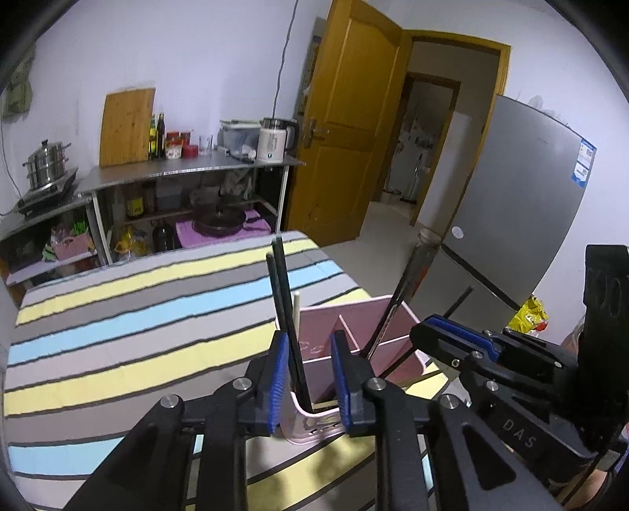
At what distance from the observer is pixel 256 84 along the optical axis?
116.4 centimetres

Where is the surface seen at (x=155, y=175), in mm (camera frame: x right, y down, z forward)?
(-676, -429, 828)

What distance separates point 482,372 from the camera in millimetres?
97

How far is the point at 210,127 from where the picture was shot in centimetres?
119.4

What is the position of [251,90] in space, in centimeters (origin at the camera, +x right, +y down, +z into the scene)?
(-38.0, -117.3, 117.8)

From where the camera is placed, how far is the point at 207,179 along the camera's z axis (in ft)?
4.35

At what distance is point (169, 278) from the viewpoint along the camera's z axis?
0.41m

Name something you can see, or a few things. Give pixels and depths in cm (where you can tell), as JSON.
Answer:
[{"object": "striped cloth", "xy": [117, 314], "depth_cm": 31.2}, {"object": "pale stick", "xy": [297, 310]}, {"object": "pink holder", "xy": [354, 310], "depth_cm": 25.9}]

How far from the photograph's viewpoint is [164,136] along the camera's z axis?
1.03 metres

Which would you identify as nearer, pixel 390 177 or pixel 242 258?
pixel 242 258

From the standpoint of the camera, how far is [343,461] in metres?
0.23

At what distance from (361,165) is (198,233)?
1251mm

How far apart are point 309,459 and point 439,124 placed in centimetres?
377.4

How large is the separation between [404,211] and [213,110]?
2940 millimetres

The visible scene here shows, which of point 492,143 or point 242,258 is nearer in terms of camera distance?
point 242,258

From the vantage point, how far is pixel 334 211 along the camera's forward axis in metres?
1.81

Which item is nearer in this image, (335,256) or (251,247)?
(251,247)

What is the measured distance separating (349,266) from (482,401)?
1.77 metres
